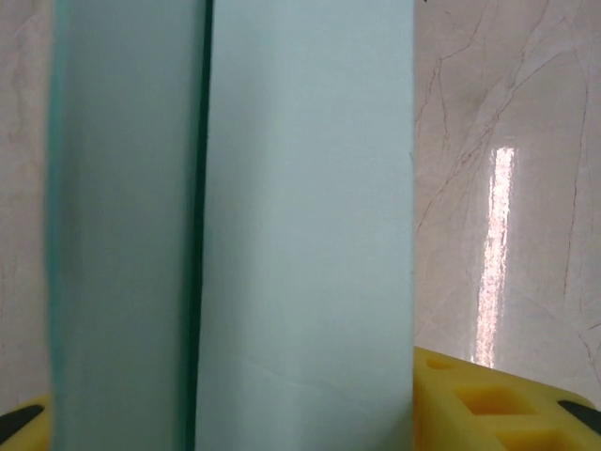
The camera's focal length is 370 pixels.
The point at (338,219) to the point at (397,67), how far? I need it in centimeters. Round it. Close to 3 cm.
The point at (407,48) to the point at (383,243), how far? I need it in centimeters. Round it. Close to 4 cm.
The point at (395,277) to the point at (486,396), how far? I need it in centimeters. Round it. Close to 3 cm.
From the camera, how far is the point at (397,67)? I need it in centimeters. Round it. 7 cm, roughly.
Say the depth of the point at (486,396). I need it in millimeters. I'd say 70 mm.
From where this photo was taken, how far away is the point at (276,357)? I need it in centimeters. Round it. It's 6 cm away.
